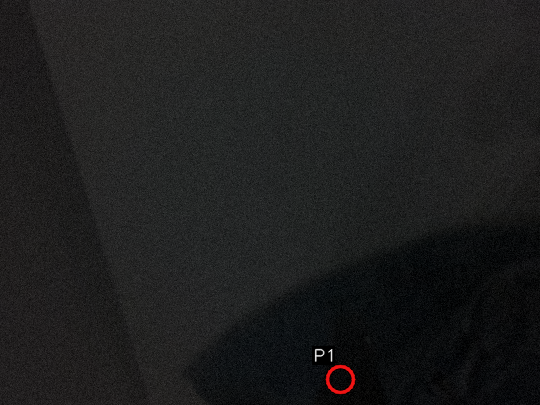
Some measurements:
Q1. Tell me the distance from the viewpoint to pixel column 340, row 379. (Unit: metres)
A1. 0.093 meters

